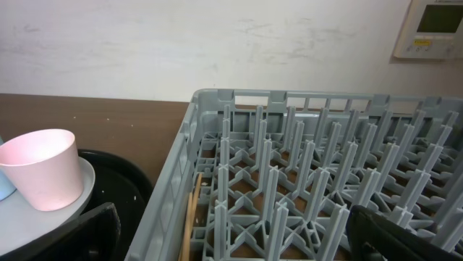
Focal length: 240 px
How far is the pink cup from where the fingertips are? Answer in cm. ~25.8 cm
